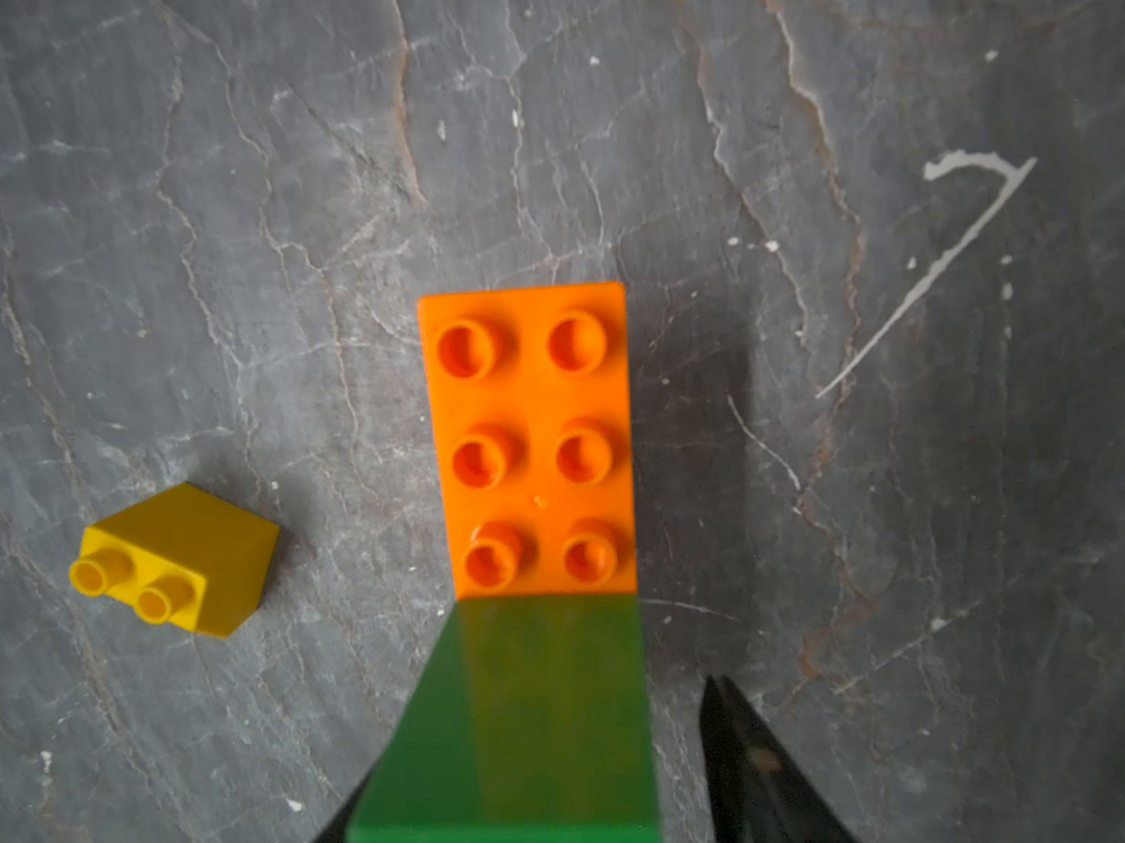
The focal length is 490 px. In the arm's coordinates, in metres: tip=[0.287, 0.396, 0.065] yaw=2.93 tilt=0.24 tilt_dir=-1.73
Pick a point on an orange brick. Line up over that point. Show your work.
Orange brick: pixel (531, 442)
Where the gripper would land: (597, 564)
Error right in the image ≈ -0.011 m
Error up in the image ≈ 0.049 m
Image right, in the arm's axes = (cos(yaw), sin(yaw)) = (cos(2.93), sin(2.93)) = (-0.978, 0.210)
Image up, in the arm's axes = (-sin(yaw), cos(yaw)) = (-0.210, -0.978)
Move = error right × image right + error up × image up = -0.011 × (-0.978, 0.210) + 0.049 × (-0.210, -0.978) = (0.000, -0.050) m
Goal = tip + move = (0.287, 0.396) + (0.000, -0.050) = (0.287, 0.346) m
Distance to move = √(0.000² + (-0.050)²) = 0.050 m
Lined up before the move (within 0.02 m)? 0.050 ≥ 0.02, so no
